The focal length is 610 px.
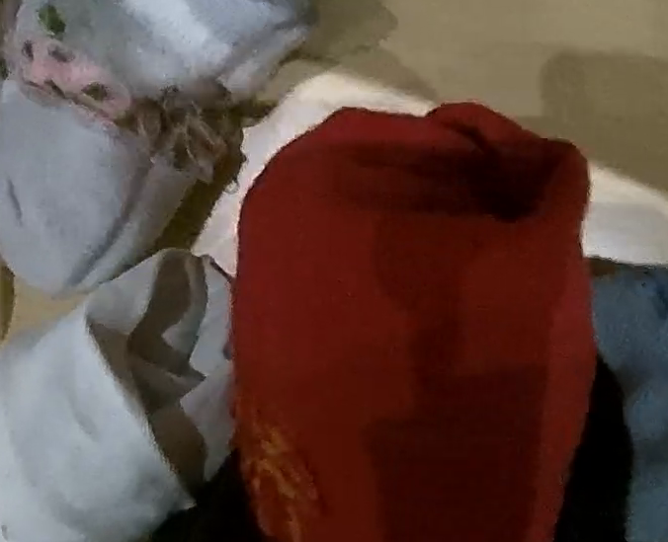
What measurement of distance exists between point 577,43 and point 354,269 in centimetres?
8.1

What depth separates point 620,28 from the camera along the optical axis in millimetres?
114

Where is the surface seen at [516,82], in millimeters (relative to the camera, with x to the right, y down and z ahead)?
(37, -39, 117)

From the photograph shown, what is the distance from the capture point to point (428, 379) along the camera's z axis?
71 mm

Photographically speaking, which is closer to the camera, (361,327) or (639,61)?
(361,327)

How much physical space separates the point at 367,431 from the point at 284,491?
0.053 ft

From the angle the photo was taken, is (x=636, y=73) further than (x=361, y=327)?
Yes

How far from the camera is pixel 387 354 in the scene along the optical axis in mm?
72

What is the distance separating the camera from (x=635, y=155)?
11.5 centimetres

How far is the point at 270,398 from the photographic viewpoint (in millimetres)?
79

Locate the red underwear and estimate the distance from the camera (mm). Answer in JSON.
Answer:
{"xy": [410, 384], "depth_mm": 71}

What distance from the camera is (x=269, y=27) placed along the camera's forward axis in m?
0.09

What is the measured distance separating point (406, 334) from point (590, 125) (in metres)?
0.07

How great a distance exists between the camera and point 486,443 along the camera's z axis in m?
0.07

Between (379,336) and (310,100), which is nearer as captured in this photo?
(379,336)

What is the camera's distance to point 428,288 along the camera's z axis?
0.07 metres

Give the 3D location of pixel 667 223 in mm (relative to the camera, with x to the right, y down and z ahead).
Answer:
(70, -11, 115)
